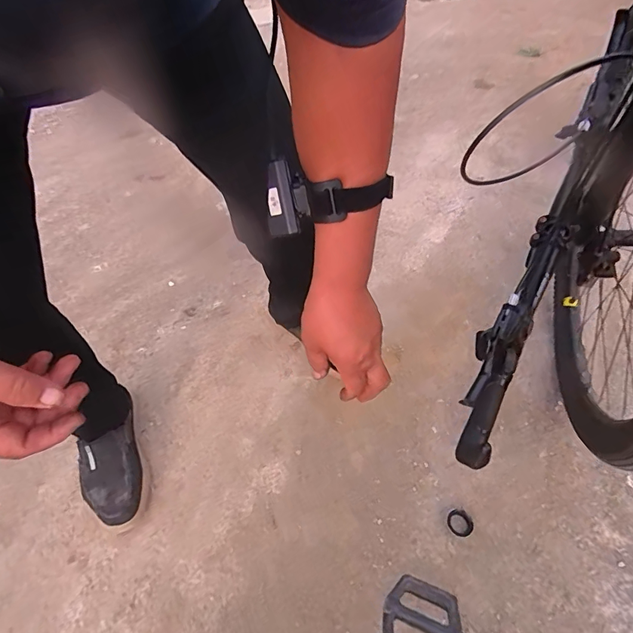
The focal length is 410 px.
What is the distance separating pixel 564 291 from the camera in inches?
33.78

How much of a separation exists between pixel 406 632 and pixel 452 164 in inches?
49.49

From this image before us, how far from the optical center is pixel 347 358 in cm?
41.8

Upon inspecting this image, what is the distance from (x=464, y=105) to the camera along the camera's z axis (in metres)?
1.601

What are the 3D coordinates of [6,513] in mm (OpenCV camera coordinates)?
(-538, 342, 718)

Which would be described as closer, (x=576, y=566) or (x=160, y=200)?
(x=576, y=566)

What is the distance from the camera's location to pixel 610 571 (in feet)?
2.050

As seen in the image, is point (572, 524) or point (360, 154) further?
point (572, 524)

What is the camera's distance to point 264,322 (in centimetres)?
96.6

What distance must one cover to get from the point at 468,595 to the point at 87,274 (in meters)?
1.080

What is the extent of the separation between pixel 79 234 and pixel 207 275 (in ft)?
1.416

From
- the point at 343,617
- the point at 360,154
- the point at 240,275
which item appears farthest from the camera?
the point at 240,275

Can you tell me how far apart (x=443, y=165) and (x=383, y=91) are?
1125mm

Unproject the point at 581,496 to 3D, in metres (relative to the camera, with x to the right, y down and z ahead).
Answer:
(0.444, 0.301, 0.692)

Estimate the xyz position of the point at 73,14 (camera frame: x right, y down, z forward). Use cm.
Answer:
(-22.7, -28.2, 38.6)

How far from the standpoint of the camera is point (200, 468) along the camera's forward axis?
0.752 metres

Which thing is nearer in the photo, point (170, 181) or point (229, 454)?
point (229, 454)

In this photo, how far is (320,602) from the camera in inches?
24.70

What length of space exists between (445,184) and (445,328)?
0.554 meters

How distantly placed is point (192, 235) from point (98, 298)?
0.293m

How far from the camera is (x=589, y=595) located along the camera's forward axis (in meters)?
0.607

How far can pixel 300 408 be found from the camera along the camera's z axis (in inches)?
32.41

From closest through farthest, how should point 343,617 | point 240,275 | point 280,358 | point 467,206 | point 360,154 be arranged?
point 360,154 → point 343,617 → point 280,358 → point 240,275 → point 467,206
